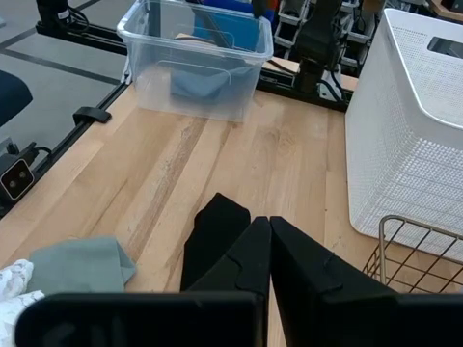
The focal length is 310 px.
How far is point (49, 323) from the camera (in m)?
0.034
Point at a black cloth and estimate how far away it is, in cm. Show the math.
Location: (214, 234)
Opposite edges: (182, 267), (236, 203)
Apparent span = √((236 − 182)² + (267 − 203)²) = 84 px
Actual span ≈ 11.9 cm
Distance from the camera = focal length × actual span ÷ apparent span = 310 × 11.9 ÷ 84 = 43.9 cm
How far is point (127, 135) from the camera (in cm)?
54.2
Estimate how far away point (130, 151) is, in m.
0.517
